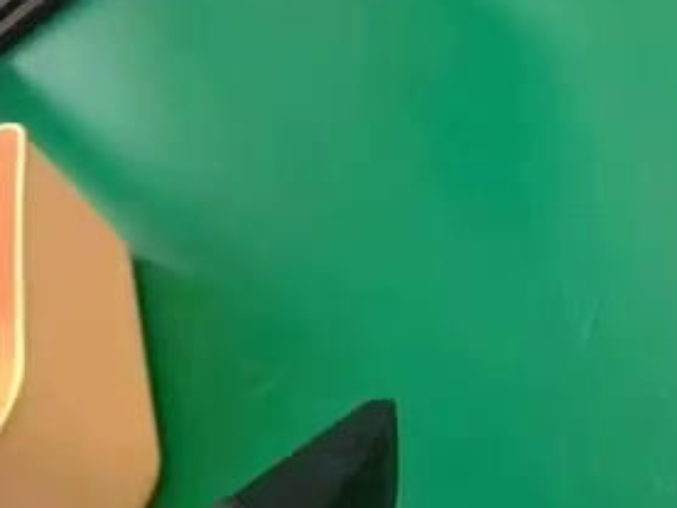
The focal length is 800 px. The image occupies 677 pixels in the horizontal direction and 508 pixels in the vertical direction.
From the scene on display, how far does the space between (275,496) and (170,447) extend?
27.1 cm

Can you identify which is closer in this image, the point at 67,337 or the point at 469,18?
the point at 67,337

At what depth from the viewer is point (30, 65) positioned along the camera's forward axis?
2.244 feet

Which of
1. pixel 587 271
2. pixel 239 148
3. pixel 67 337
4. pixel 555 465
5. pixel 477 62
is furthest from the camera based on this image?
pixel 239 148

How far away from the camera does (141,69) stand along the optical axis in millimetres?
558

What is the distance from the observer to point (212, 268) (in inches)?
15.12

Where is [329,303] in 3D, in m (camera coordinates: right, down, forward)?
(-0.002, 0.020, 0.323)

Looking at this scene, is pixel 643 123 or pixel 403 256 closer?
pixel 643 123

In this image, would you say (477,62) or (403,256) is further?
(477,62)

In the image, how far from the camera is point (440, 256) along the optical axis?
0.300 m

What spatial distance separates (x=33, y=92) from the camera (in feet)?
2.121

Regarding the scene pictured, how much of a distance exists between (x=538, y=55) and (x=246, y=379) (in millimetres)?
180

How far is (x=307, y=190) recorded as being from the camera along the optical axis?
0.374 meters

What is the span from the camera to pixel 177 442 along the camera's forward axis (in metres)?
0.332

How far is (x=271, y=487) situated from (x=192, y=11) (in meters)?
0.525

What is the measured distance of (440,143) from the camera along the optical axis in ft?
1.100

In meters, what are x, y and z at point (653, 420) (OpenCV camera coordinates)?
(0.090, 0.048, 0.214)

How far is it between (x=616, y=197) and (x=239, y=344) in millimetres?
167

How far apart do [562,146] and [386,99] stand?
10.8cm

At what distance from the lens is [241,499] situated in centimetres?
7.5

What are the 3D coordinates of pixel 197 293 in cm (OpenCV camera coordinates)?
(-6.3, 1.8, 38.0)

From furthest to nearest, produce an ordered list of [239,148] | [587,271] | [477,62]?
1. [239,148]
2. [477,62]
3. [587,271]

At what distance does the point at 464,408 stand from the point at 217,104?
273mm
